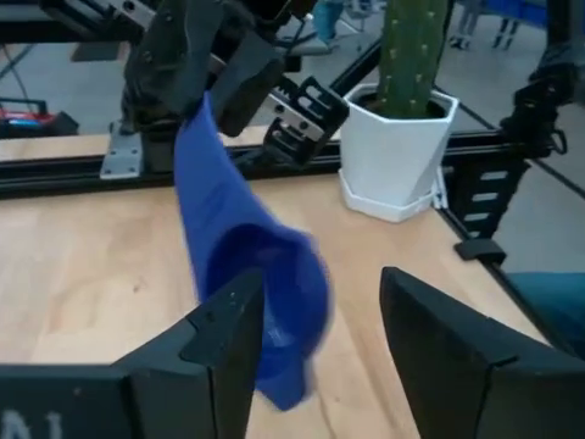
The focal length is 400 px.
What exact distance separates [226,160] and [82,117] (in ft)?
8.82

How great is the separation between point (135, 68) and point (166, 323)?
9.53 inches

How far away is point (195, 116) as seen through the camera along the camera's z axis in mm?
167

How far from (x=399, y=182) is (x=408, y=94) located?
0.334 feet

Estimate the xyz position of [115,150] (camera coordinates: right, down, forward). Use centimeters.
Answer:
(-26.0, -10.1, 57.2)

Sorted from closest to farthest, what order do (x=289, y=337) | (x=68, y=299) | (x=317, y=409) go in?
1. (x=289, y=337)
2. (x=317, y=409)
3. (x=68, y=299)

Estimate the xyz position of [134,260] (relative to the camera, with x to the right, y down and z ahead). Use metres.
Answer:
(-0.174, 0.045, 0.430)

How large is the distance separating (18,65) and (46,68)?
9.70 inches

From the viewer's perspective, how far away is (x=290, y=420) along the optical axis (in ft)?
0.99

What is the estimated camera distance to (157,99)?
196 mm

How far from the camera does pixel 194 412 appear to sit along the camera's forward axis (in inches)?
2.09

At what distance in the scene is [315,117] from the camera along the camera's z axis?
262 millimetres

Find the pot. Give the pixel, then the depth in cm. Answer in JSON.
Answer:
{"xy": [399, 154], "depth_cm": 45.9}

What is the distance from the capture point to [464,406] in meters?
0.07

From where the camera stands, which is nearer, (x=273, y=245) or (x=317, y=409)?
(x=273, y=245)

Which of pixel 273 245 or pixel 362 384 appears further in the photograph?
pixel 362 384

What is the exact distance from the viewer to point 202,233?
5.45 inches

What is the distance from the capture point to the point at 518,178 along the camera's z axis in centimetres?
68.4
